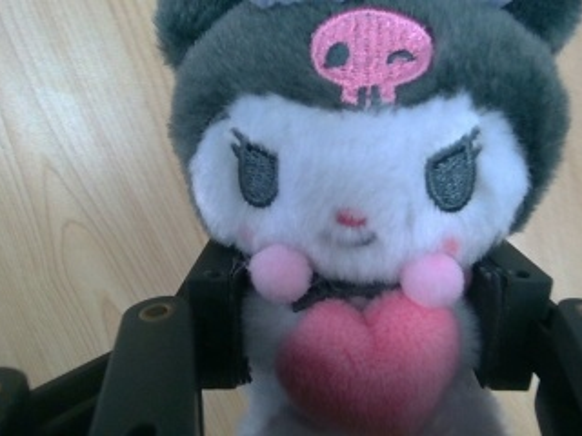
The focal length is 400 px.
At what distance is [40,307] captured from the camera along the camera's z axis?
0.203 m

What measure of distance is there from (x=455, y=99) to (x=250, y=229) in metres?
0.043

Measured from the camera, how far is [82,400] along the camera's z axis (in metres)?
0.065

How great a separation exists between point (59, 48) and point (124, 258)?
4.04 inches

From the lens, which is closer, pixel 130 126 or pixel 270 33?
pixel 270 33

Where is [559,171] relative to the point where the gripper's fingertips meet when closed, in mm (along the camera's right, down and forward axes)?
(111, -28, 67)

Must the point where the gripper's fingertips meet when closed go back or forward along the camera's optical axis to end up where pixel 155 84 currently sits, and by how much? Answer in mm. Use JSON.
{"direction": "forward", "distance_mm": 75}

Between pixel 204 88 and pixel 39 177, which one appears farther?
pixel 39 177

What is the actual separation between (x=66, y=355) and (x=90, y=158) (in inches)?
3.93

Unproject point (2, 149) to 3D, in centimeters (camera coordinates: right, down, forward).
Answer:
(-13.7, -3.3, 19.5)

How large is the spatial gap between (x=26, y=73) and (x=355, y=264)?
19.5 centimetres

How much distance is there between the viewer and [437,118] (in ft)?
0.211

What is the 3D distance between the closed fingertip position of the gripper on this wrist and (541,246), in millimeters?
127

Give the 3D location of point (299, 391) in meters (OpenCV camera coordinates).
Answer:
(0.002, 0.031, 0.070)

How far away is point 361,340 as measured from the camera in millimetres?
69

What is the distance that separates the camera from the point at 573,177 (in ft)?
0.585

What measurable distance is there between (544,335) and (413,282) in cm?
2.5

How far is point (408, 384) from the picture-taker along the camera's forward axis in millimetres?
65

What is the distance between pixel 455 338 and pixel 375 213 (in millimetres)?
28

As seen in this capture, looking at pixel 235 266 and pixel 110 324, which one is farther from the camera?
pixel 110 324

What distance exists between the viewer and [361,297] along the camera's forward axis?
0.075 metres

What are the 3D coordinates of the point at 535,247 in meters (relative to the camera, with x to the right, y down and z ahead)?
(0.118, 0.014, 0.183)

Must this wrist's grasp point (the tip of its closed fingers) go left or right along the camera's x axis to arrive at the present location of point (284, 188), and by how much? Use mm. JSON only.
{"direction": "left", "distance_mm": 17}

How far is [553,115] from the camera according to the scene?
6.5 cm

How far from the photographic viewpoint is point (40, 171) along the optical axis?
19.5 cm
